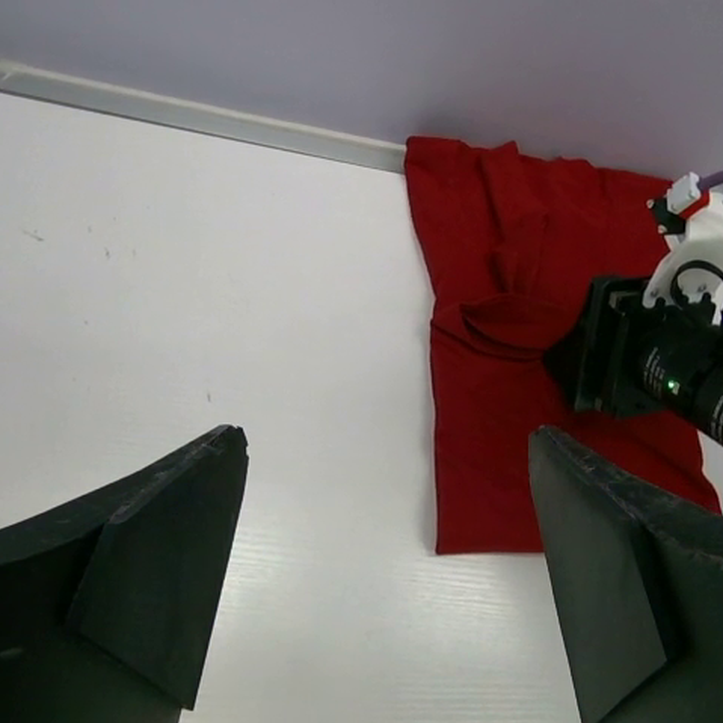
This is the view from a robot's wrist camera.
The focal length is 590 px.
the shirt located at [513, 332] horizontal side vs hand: Right.
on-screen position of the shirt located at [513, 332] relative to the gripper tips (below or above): Above.
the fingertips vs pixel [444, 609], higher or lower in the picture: Higher.
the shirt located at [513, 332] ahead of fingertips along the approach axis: 10 in.
